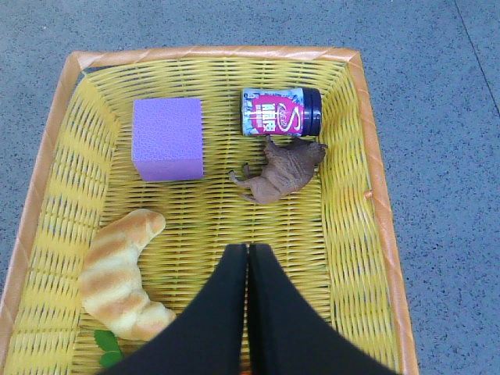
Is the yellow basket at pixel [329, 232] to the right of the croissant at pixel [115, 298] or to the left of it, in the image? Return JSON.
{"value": "right"}
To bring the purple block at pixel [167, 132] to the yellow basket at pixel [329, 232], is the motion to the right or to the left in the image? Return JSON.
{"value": "right"}
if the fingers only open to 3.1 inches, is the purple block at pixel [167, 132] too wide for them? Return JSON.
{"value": false}
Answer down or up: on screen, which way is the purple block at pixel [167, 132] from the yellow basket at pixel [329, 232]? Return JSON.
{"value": "up"}
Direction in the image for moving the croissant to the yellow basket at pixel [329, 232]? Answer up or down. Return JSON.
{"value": "up"}
